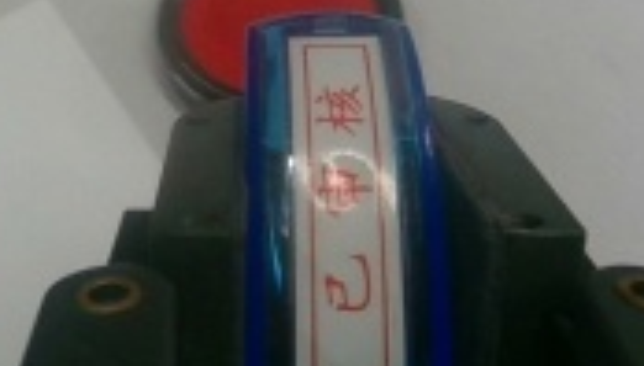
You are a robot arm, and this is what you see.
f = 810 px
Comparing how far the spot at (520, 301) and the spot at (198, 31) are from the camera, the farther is the spot at (198, 31).
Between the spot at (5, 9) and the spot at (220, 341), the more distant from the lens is the spot at (5, 9).
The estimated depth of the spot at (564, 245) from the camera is 70 mm.
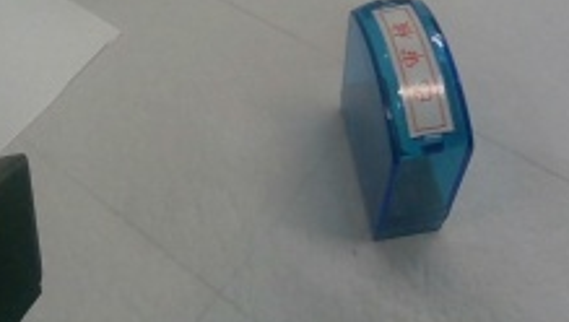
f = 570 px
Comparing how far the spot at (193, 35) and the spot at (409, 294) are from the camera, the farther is the spot at (193, 35).
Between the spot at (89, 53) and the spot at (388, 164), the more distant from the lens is the spot at (89, 53).
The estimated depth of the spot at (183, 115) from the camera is 201 mm.
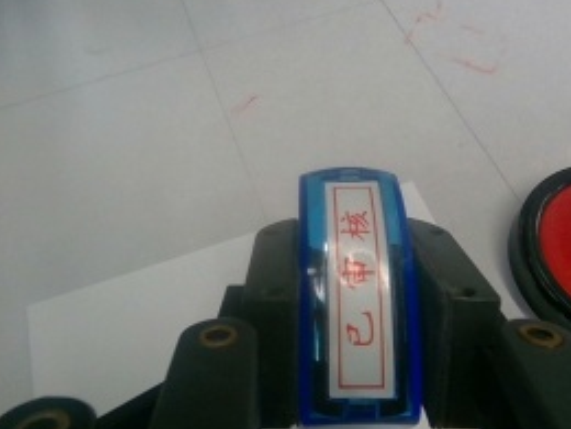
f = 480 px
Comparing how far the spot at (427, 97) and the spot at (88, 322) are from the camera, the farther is the spot at (427, 97).
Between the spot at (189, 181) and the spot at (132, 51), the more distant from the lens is the spot at (132, 51).
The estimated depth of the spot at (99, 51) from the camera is 233 mm.
